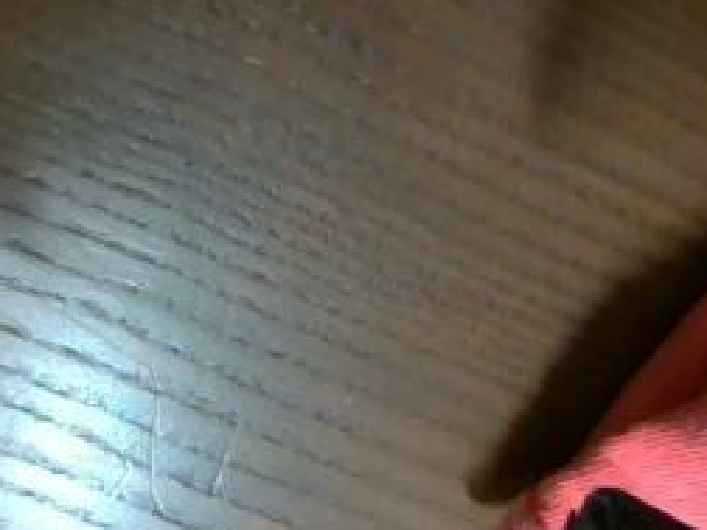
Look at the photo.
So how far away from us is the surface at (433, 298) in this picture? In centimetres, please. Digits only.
14.5

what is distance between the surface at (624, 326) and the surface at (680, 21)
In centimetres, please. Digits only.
4.8

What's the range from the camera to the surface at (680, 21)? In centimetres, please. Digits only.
13.2

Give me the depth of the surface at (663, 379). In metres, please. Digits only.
0.151

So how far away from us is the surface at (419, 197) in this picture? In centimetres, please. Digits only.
13.6

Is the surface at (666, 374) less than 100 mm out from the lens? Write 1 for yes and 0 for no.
0

